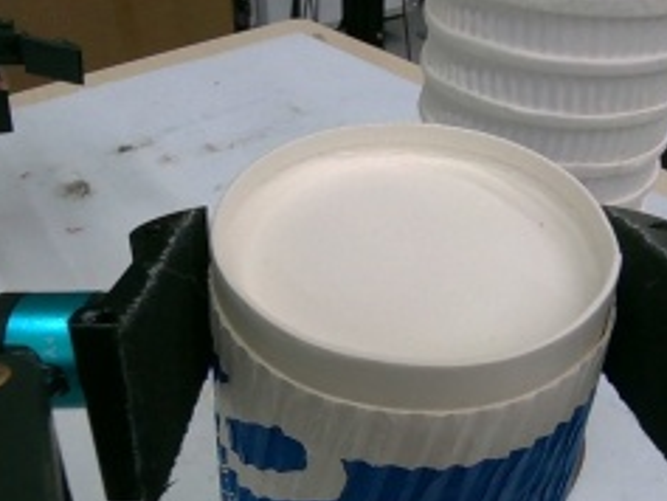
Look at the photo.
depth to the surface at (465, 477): 7.6 centimetres
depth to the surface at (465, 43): 16.5 centimetres
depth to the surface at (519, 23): 15.4 centimetres
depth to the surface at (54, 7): 185.0 centimetres
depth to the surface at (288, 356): 7.3 centimetres
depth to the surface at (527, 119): 16.2 centimetres
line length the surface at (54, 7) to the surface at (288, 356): 208.3 centimetres
